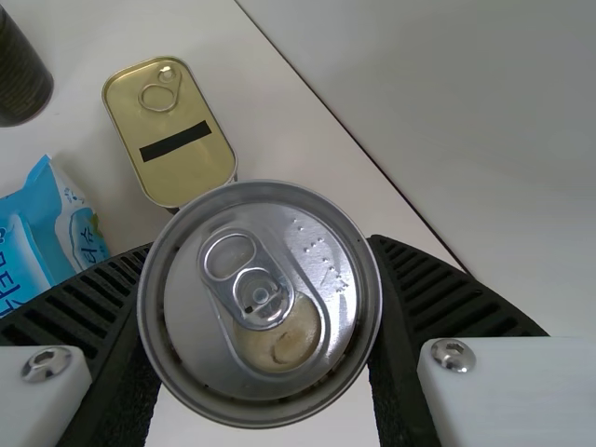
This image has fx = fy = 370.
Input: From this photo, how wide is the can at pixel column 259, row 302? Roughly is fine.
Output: 6 cm
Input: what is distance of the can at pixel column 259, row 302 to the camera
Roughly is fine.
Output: 8 cm
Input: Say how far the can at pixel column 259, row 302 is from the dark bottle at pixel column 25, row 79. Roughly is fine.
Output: 27 cm
